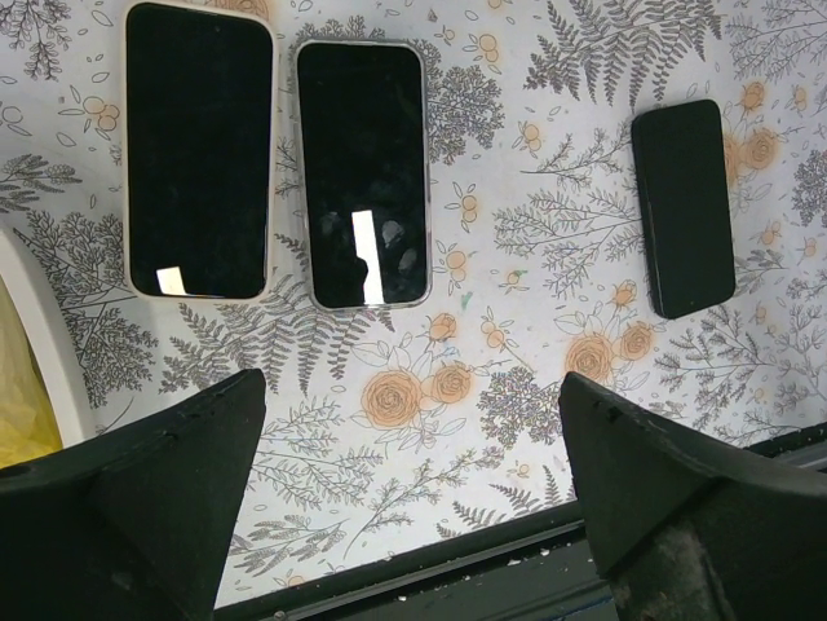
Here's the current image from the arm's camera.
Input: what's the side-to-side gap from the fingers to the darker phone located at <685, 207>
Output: 0.192 meters right
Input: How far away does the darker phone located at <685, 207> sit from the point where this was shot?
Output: 0.355 meters
